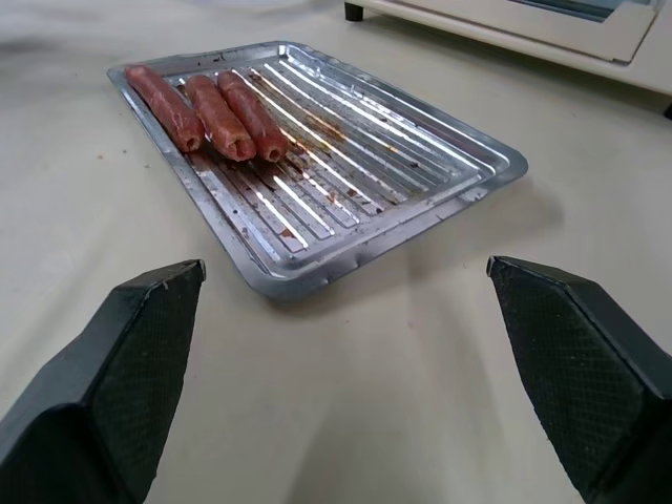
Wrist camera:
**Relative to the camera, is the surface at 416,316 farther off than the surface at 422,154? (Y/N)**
N.

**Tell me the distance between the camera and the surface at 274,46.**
30.2 cm.

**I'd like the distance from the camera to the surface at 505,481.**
10.1 cm.

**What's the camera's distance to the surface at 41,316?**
13.5 cm.

